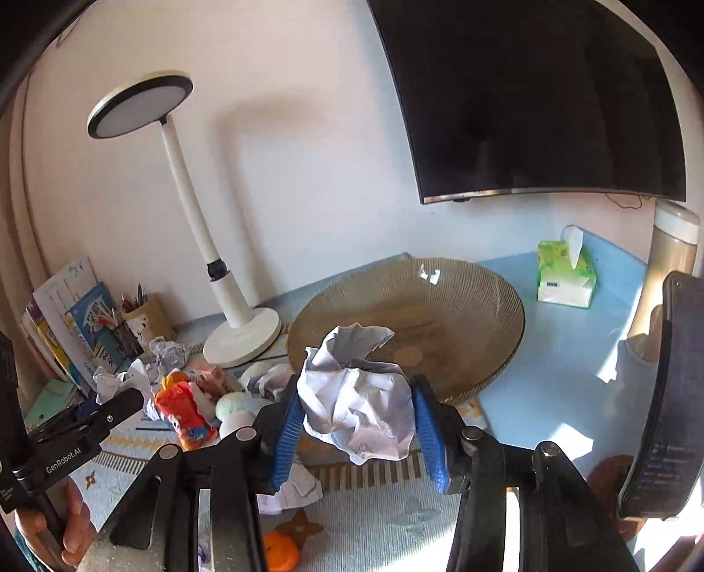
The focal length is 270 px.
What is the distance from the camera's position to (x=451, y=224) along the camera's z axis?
0.463m

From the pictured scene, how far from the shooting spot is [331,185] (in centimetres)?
42.4

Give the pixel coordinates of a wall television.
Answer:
(527,97)

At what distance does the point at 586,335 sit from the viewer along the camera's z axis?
268 millimetres

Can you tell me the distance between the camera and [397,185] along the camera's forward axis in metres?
0.427

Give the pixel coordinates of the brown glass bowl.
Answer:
[461, 308]

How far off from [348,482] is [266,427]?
17.8 cm

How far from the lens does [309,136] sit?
0.376 m

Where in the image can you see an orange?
(279,550)

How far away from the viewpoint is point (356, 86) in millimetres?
331

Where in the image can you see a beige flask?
[669, 264]

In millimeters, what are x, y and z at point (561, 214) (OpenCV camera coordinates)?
(452, -215, 440)

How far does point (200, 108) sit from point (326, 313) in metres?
0.440

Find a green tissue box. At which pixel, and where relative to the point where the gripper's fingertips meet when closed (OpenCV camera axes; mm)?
(565, 273), offset (304, -93, 177)

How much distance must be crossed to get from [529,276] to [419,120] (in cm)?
32.5

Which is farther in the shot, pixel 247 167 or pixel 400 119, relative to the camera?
pixel 247 167

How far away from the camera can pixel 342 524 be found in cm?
17.6

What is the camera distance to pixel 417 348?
13.30 inches

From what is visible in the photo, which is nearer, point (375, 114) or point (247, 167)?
point (375, 114)

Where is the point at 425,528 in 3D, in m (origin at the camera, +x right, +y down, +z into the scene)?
(0.055, 0.170, 0.159)

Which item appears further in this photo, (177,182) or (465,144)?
(177,182)

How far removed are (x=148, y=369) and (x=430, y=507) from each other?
46.5 cm
